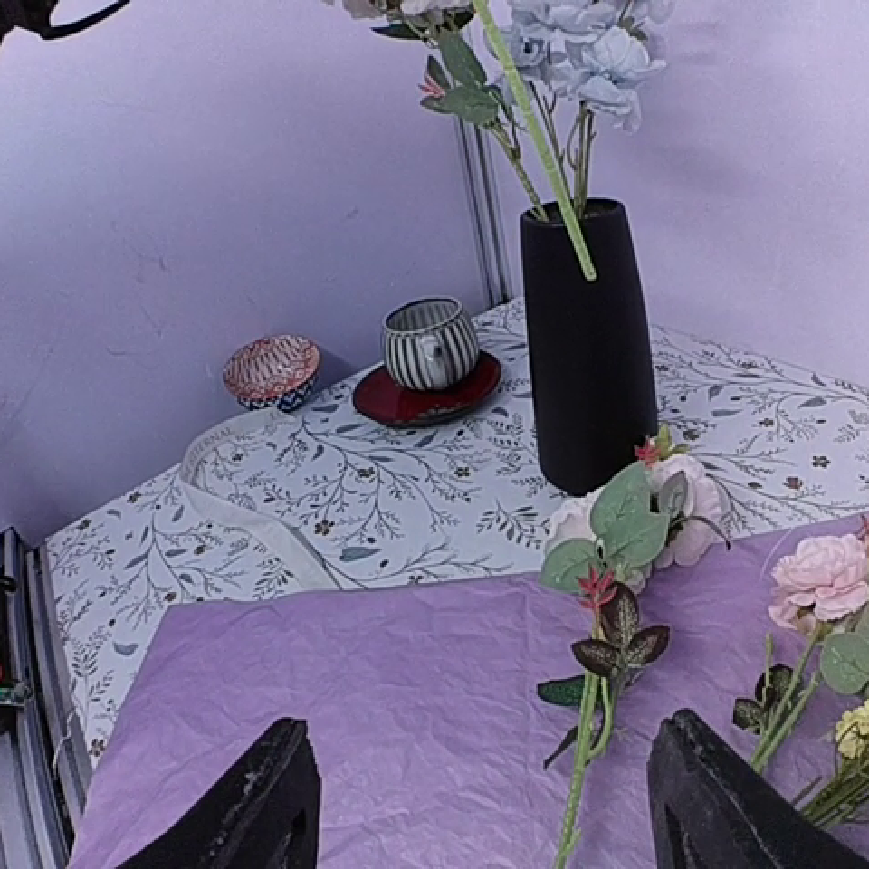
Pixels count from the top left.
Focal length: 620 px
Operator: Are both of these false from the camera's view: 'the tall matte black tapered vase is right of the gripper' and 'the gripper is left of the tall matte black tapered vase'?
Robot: no
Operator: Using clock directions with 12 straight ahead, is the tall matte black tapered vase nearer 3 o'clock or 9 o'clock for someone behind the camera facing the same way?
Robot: 3 o'clock
